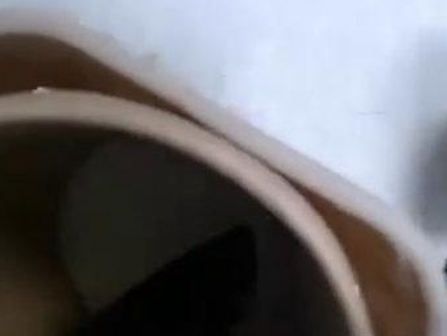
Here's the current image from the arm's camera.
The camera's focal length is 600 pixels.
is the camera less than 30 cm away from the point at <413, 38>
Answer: yes
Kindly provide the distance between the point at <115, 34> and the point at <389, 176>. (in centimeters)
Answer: 12.2 cm
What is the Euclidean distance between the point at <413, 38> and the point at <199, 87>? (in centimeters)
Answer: 8.7 cm
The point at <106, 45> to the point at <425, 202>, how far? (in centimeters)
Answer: 13.8 cm
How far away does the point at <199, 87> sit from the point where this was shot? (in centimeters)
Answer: 23.8 cm
